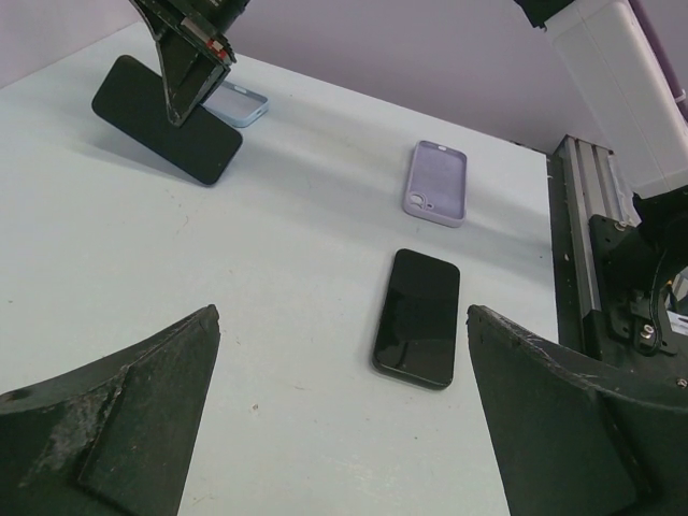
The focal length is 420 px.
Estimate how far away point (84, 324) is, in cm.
33.5
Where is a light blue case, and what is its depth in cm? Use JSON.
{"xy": [234, 104], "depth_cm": 58.0}
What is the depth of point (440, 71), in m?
0.69
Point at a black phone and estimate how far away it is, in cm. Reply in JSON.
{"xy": [414, 349], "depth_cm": 36.7}
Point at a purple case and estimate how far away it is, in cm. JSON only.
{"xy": [435, 188], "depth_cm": 53.2}
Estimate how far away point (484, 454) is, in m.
0.33
